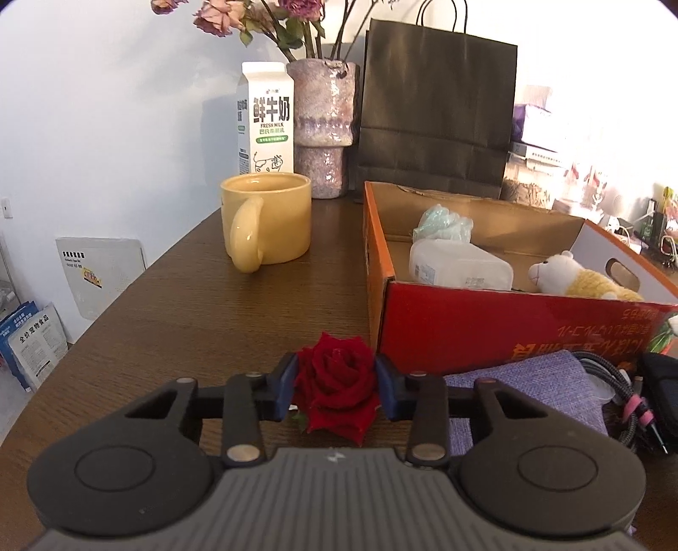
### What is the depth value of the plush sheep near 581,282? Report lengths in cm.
21.4 cm.

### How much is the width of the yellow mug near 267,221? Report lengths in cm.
9.2 cm.

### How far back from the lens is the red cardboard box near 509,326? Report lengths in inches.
6.5 in.

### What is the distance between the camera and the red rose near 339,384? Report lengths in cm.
13.6 cm.

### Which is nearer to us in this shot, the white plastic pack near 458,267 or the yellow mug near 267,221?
The white plastic pack.

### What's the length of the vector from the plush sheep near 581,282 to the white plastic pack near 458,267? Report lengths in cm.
12.2 cm.

